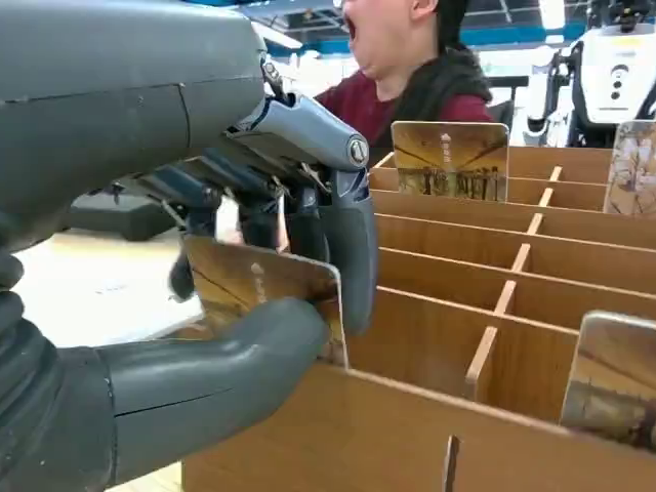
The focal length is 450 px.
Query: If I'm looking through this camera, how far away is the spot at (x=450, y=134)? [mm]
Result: 197
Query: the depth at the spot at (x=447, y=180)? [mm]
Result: 211
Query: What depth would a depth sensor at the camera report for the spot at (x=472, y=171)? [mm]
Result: 202
